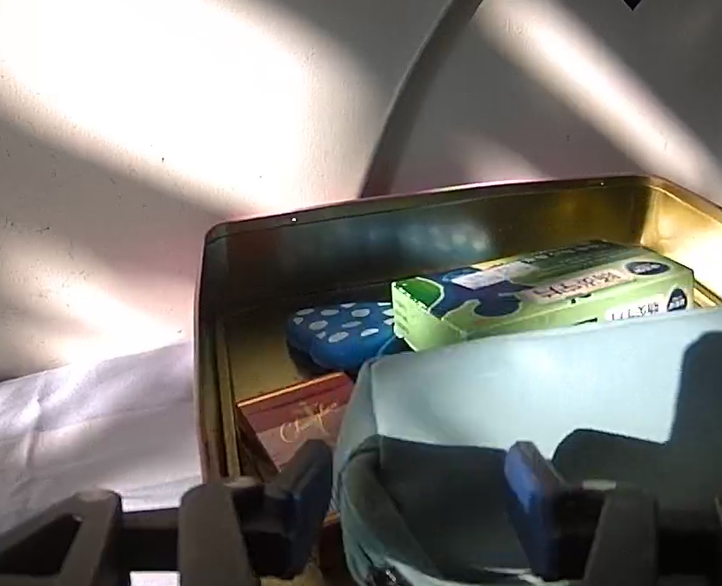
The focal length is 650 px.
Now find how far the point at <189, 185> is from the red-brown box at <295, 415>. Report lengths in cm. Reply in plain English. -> Roughly 15.4 cm.
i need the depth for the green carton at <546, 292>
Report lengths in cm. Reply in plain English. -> I'd say 26.8 cm.
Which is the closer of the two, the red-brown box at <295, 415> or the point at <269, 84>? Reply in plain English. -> The red-brown box at <295, 415>, by the look of it.
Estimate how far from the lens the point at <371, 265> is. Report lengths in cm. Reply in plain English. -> It's 40.5 cm away.
